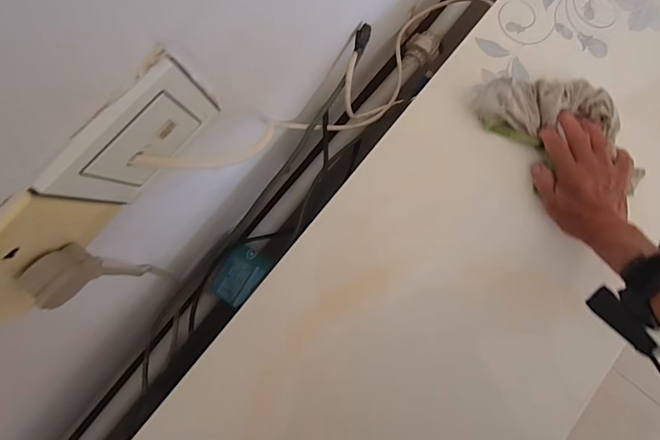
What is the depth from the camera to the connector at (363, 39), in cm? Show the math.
Edges: (366, 23), (356, 53)
Real span parallel to the image plane ≈ 3.7 cm
Span in the image = √((366 - 356)² + (53 - 23)²) = 32 px
Focal length ≈ 410 px
Depth = focal length · real span / span in the image = 410 · 3.7 / 32 = 47.4 cm
